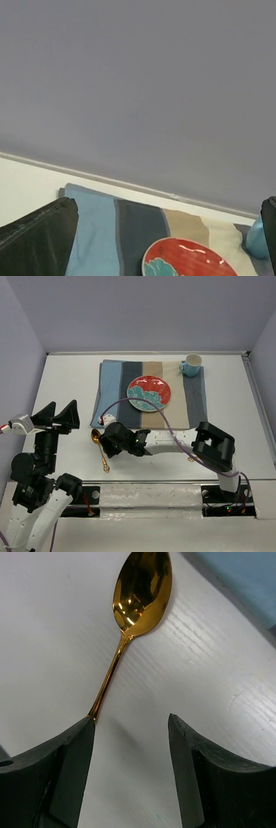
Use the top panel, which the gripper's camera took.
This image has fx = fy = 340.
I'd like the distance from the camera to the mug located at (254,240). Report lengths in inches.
29.6 inches
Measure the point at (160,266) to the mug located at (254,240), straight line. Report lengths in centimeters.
26.9 centimeters
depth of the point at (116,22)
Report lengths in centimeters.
67.3 centimeters
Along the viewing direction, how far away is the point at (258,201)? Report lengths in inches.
36.9 inches
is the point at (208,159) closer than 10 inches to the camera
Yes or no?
no
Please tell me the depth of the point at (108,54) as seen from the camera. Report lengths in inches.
27.6 inches
